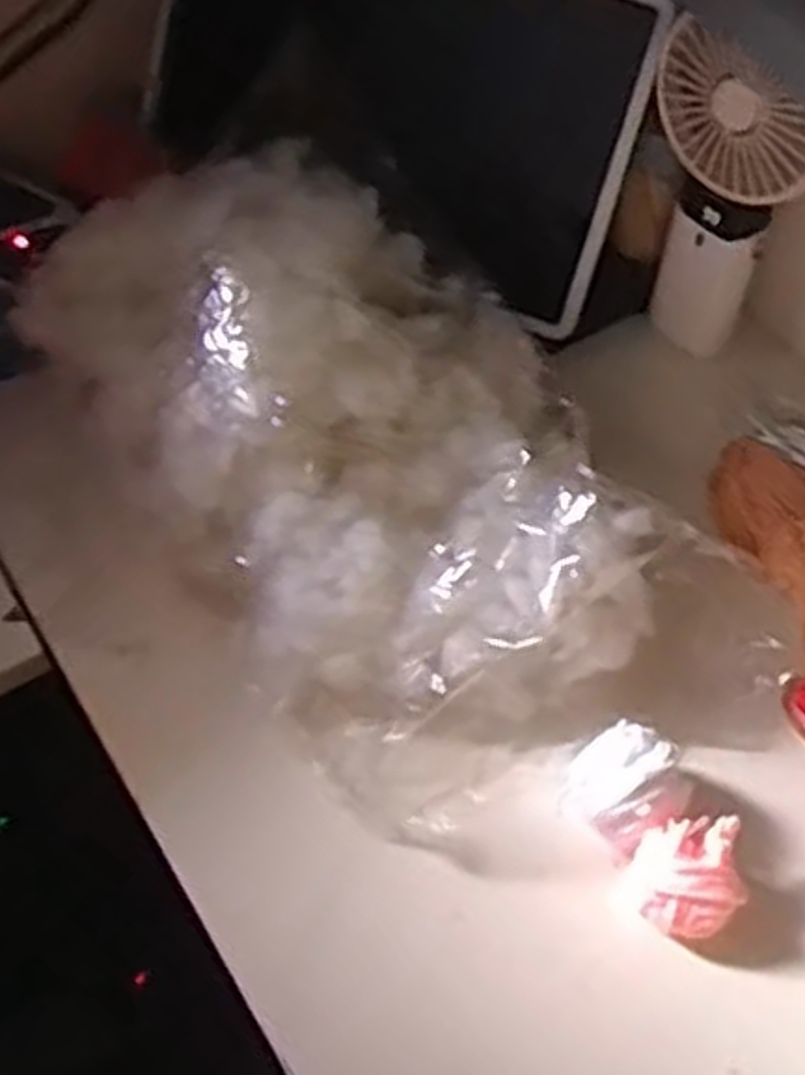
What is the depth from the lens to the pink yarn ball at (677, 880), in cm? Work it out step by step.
Opposite edges: (687, 817), (687, 945)
Actual size parallel to the image plane ≈ 4.8 cm
Apparent size = 945 - 817 = 128 px
Focal length ≈ 1220 px
Depth = focal length * actual size / apparent size = 1220 * 4.8 / 128 = 45.8 cm
